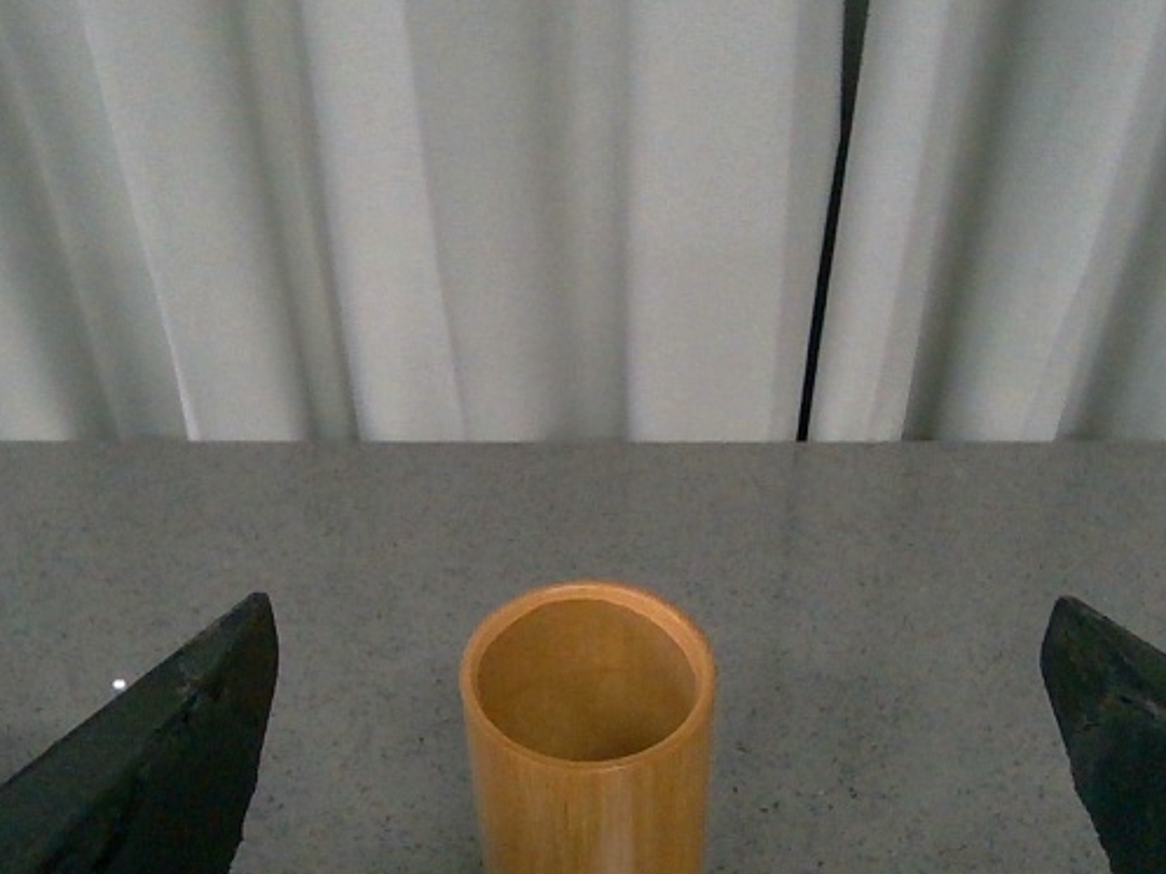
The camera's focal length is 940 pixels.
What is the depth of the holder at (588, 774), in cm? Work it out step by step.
True span ≈ 7.8 cm
Opposite edges: (471, 772), (710, 772)
Span in the image = 710 − 471 = 239 px
Depth = focal length × true span / span in the image = 940 × 7.8 / 239 = 30.7 cm
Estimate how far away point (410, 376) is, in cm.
65.0
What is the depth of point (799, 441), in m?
0.669
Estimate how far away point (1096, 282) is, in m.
0.605
